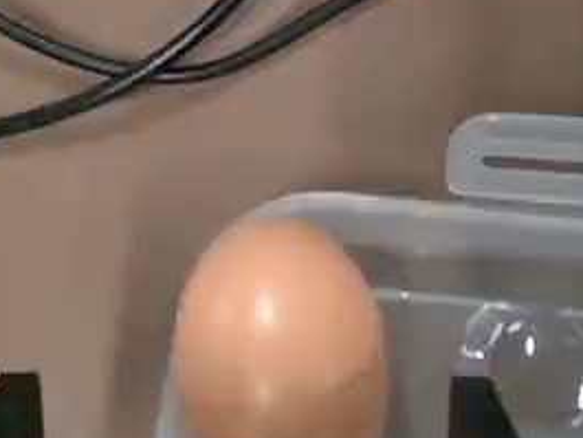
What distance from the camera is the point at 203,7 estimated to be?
0.229 meters

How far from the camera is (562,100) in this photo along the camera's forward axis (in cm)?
20.6

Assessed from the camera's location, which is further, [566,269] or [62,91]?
[62,91]

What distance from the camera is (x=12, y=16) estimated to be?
24.0cm

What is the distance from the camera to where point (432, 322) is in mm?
197

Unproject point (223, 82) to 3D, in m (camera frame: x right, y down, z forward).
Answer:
(-0.018, -0.036, 0.224)

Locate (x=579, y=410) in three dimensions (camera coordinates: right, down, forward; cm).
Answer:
(6.2, 4.1, 18.8)

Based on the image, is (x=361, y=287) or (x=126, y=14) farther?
(x=126, y=14)

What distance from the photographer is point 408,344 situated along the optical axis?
0.196 m

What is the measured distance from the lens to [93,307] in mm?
217

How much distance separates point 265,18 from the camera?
22.5 centimetres

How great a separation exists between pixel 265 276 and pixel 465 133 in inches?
2.46

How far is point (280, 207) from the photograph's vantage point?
0.671 feet

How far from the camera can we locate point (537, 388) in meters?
0.191

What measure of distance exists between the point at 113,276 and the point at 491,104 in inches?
4.08

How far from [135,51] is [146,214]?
0.151 feet

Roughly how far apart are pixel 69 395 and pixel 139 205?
0.049m

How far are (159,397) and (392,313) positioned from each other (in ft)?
0.195

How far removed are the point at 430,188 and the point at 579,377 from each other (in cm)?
5.4

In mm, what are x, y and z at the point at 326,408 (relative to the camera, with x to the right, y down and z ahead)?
(7, 35, 166)

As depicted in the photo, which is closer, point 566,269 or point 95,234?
point 566,269
